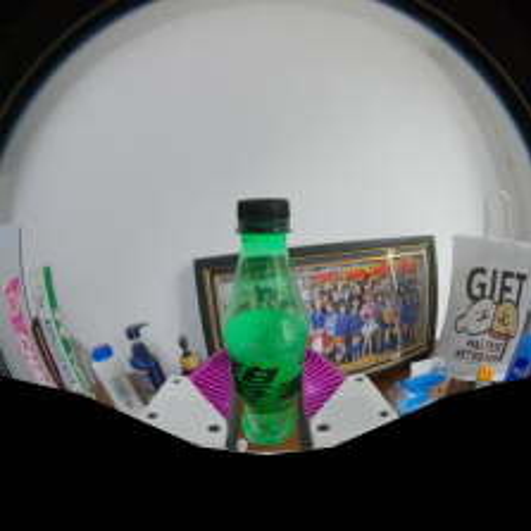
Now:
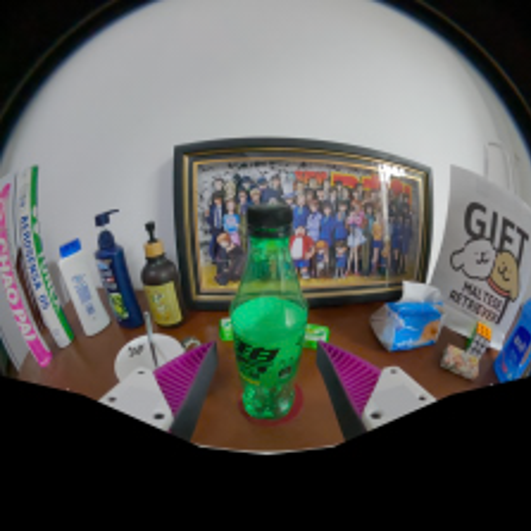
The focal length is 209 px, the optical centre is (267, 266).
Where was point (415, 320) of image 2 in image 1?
[423, 387]
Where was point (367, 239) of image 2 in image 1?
[379, 324]
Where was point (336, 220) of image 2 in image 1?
[351, 315]
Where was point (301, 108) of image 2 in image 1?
[308, 204]
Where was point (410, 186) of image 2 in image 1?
[416, 261]
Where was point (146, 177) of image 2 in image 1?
[166, 282]
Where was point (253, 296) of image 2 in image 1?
moved
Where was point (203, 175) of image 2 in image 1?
[224, 285]
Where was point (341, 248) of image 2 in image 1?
[356, 338]
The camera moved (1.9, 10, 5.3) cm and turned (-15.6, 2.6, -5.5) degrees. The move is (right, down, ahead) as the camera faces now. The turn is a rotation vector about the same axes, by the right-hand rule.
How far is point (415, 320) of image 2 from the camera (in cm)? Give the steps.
Match in image 1: (423, 387)
Lens distortion: too large to triangulate
Depth ≈ 29.4 cm
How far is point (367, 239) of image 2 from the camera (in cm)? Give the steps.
Match in image 1: (379, 324)
Lens distortion: too large to triangulate
Depth ≈ 42.4 cm
